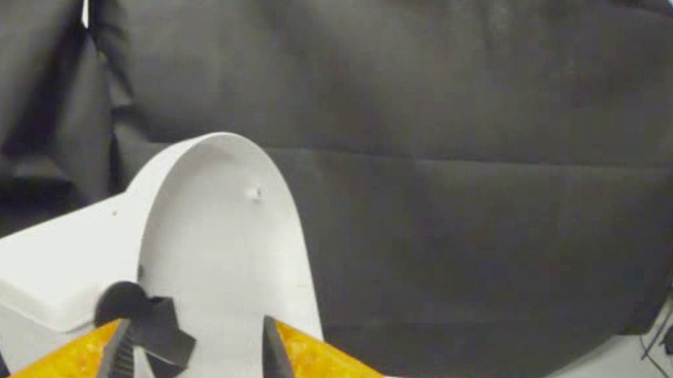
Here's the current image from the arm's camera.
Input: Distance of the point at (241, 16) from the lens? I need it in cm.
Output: About 63.5 centimetres from the camera.
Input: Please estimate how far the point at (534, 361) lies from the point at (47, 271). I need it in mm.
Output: About 1001 millimetres.
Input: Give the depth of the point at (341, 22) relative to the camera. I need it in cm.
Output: The camera is 64.7 centimetres from the point at (341, 22).
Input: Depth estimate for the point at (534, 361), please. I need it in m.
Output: Somewhere near 0.859 metres.
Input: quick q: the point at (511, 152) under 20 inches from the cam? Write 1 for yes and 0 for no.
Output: 0
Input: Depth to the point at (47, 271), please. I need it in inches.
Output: Its depth is about 9.2 inches.
